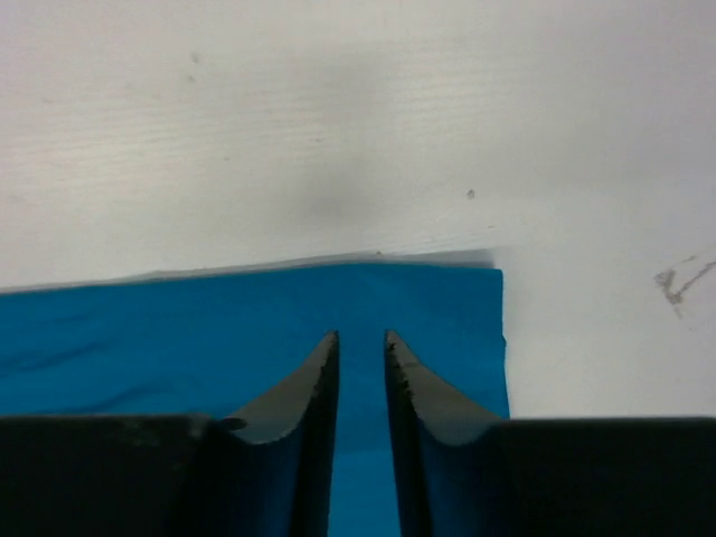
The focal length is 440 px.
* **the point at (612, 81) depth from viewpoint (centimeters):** 20.1
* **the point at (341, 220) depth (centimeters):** 21.8
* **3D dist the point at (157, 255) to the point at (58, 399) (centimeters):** 10.4
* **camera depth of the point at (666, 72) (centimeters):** 20.0
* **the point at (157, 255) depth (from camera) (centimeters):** 22.0
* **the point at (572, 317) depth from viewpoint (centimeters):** 24.2
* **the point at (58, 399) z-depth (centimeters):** 24.0
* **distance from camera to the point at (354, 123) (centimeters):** 20.3
